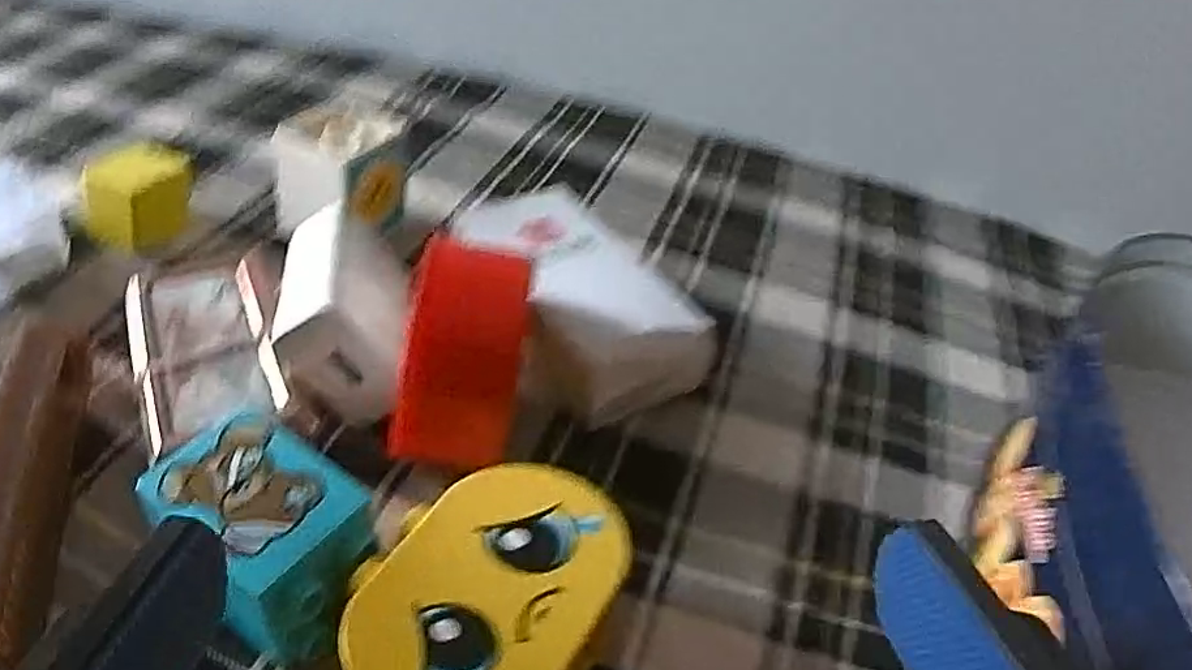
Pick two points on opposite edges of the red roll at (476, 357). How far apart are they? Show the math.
Actual span ≈ 2.7 cm
Edges: (403, 344), (521, 366)
Apparent span = √((521 − 403)² + (366 − 344)²) = 120 px
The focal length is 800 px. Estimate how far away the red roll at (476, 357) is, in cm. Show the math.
Depth = focal length × actual span ÷ apparent span = 800 × 2.7 ÷ 120 = 18.0 cm
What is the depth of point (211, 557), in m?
0.095
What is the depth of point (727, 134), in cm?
38.5
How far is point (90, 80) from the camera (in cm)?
39.5
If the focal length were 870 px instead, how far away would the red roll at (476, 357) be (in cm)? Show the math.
Depth = focal length × actual span ÷ apparent span = 870 × 2.7 ÷ 120 = 19.6 cm
